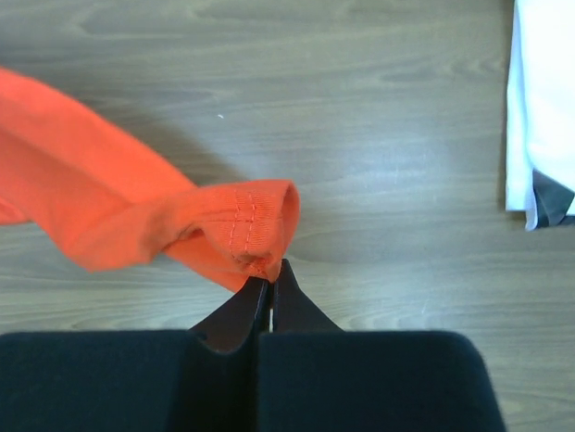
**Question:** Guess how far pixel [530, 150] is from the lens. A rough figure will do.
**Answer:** Approx. 11 in

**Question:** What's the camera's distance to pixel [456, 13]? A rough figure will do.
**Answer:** Approx. 12 in

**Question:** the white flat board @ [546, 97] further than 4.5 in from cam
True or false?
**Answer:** True

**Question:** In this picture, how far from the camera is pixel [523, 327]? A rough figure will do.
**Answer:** Approx. 12 in

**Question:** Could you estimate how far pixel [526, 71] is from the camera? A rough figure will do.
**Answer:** Approx. 11 in

